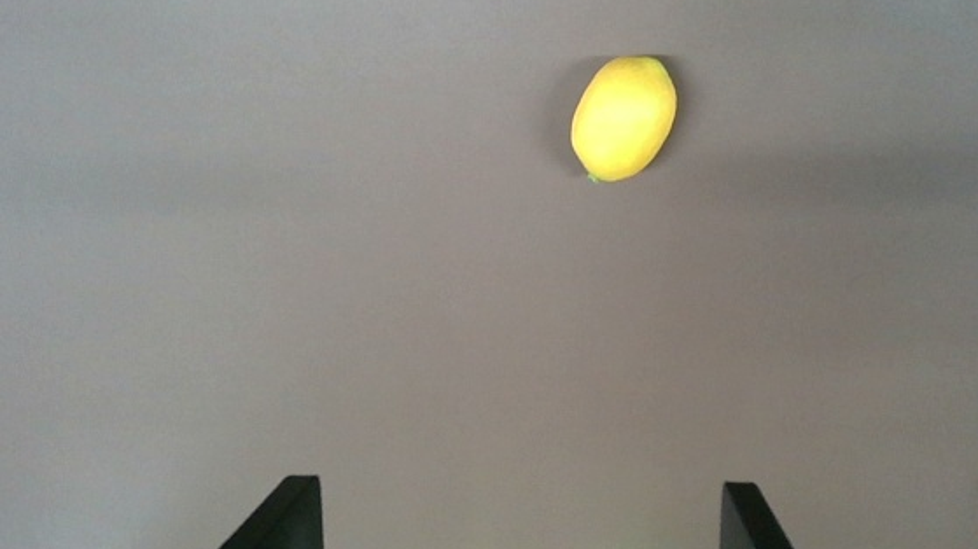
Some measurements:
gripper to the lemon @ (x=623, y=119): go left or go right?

Right

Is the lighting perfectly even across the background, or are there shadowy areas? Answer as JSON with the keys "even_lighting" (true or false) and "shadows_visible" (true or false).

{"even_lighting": false, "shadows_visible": true}

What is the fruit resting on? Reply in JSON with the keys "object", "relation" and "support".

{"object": "lemon", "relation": "on", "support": "plain grey surface"}

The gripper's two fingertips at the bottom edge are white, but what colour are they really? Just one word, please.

Black

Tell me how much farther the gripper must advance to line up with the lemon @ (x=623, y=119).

~11.1 inches

